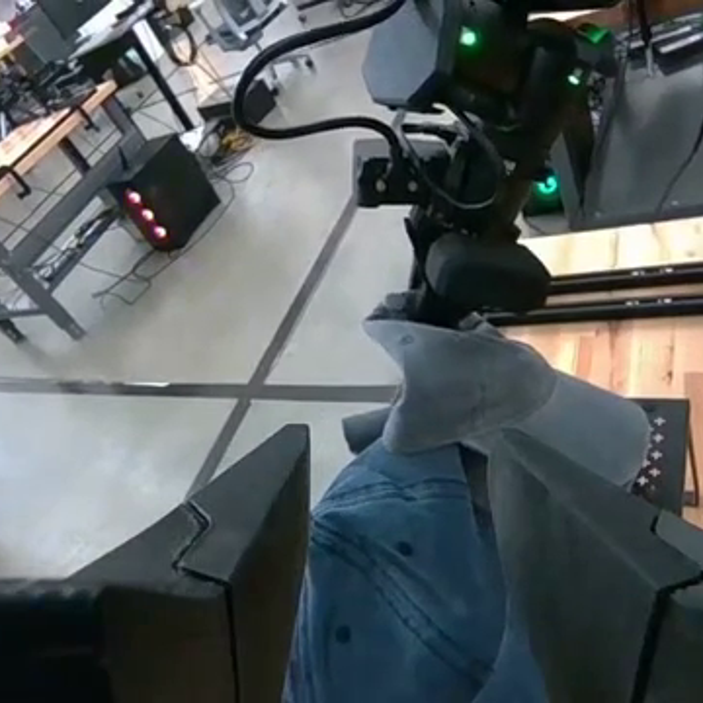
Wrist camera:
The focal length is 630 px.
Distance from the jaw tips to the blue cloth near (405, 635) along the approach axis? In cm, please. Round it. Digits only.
18
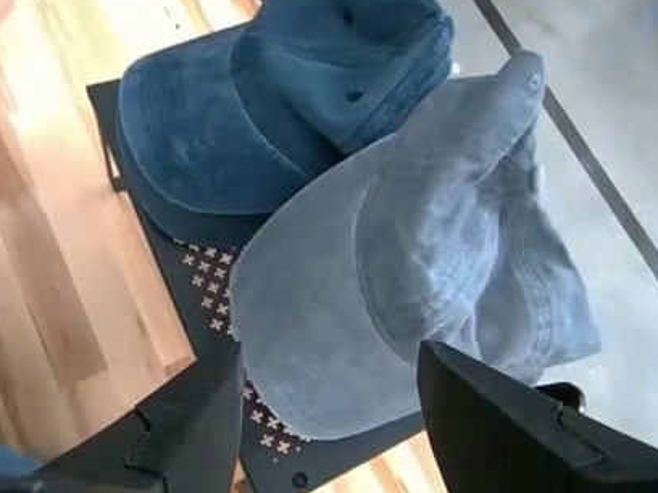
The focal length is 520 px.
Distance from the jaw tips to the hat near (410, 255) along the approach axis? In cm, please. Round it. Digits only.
15
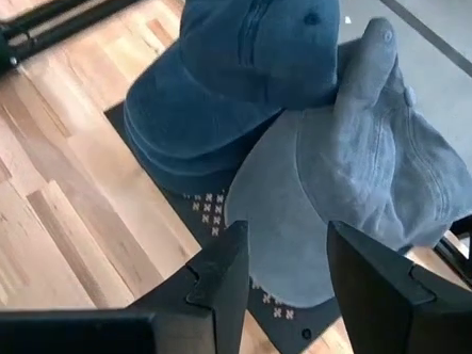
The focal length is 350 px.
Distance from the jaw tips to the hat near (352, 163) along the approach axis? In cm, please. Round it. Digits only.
14
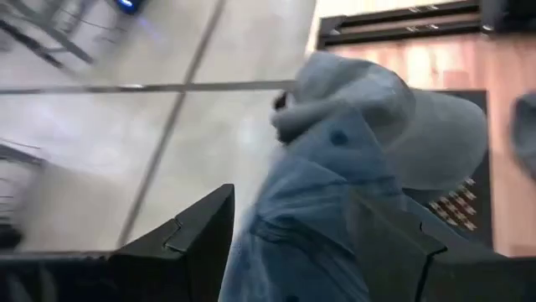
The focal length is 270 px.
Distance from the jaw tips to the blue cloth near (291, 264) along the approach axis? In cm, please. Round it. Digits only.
4
